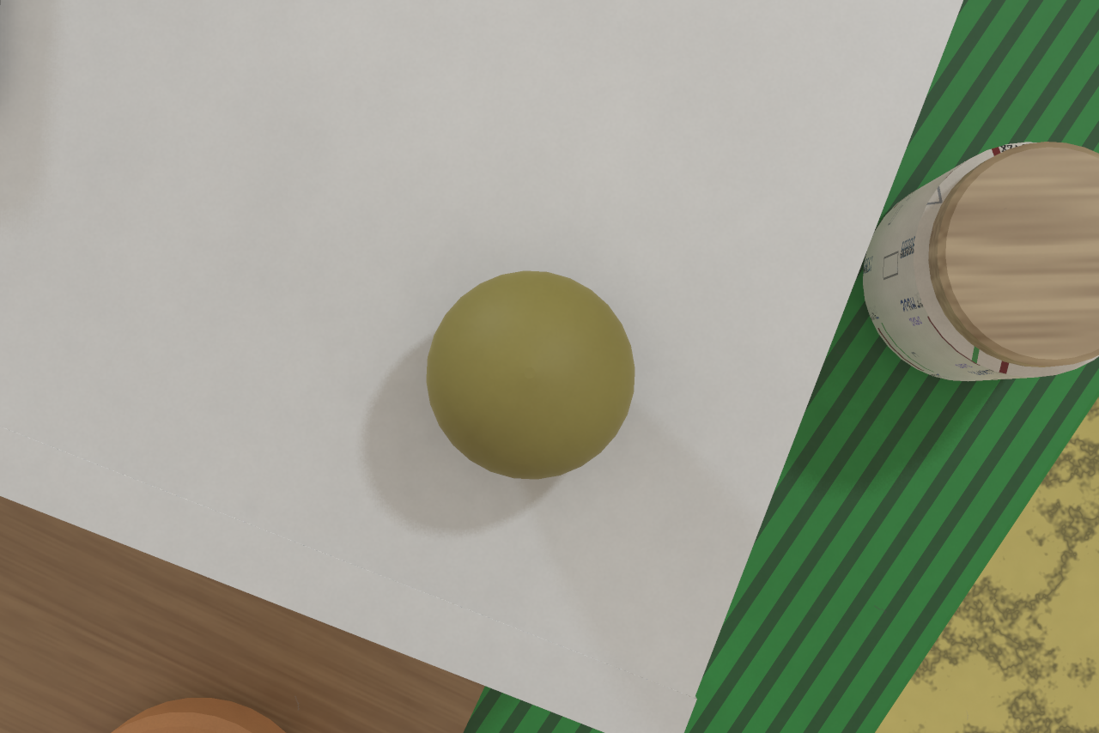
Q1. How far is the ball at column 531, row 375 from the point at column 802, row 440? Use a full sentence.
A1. From the ball at column 531, row 375 to the point at column 802, row 440 it is 310 millimetres.

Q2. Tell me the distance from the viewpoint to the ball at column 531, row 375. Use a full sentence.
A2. Seen from the camera, the ball at column 531, row 375 lies at a depth of 277 millimetres.

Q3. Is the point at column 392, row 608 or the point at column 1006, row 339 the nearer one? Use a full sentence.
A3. The point at column 392, row 608 and the point at column 1006, row 339 differ in depth, and the closer of them is the point at column 392, row 608.

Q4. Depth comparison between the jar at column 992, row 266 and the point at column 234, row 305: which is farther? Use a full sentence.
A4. When the jar at column 992, row 266 and the point at column 234, row 305 are compared by camera distance, the farther is the jar at column 992, row 266.

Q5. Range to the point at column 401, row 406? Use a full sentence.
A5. From the look of it, the point at column 401, row 406 is 317 millimetres from the camera.

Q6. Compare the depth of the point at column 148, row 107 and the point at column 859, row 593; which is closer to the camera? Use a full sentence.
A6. Between the point at column 148, row 107 and the point at column 859, row 593, the lens is nearest to the point at column 148, row 107.

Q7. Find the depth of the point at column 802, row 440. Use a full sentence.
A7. The distance from the camera to the point at column 802, row 440 is 570 millimetres.

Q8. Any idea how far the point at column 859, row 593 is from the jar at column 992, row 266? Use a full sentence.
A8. The distance of the point at column 859, row 593 from the jar at column 992, row 266 is about 153 millimetres.

